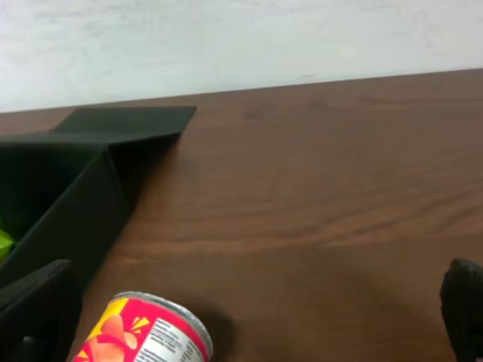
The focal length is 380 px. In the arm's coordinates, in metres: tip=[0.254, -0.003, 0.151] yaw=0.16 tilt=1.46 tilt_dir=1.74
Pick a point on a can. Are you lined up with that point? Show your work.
Can: pixel (149, 331)
Going straight down, the gripper lands: below the image
Offset right in the image ≈ -0.064 m
Offset up in the image ≈ 0.053 m
Image right, in the arm's axes = (cos(yaw), sin(yaw)) = (cos(0.16), sin(0.16)) = (0.987, 0.159)
Image up, in the arm's axes = (-sin(yaw), cos(yaw)) = (-0.159, 0.987)
Move = offset right × image right + offset up × image up = -0.064 × (0.987, 0.159) + 0.053 × (-0.159, 0.987) = (-0.072, 0.042) m
Target = tip + move = (0.254, -0.003) + (-0.072, 0.042) = (0.182, 0.039) m
Distance to move = √((-0.072)² + 0.042²) = 0.083 m
Lined up (within 0.02 m)? 0.083 ≥ 0.02, so no
